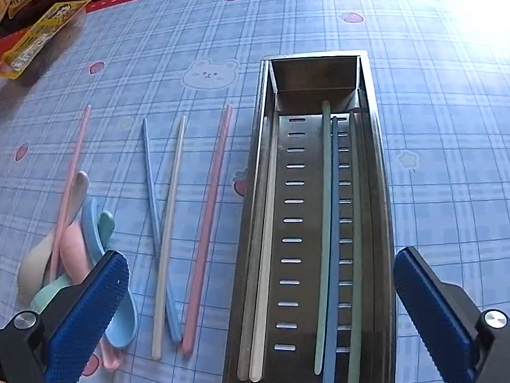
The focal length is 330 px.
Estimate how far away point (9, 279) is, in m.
0.257
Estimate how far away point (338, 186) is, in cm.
25.2
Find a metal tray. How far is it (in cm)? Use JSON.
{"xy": [276, 319], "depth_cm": 20.7}
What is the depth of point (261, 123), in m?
0.251
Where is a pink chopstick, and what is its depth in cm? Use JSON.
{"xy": [205, 231], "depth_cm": 24.9}
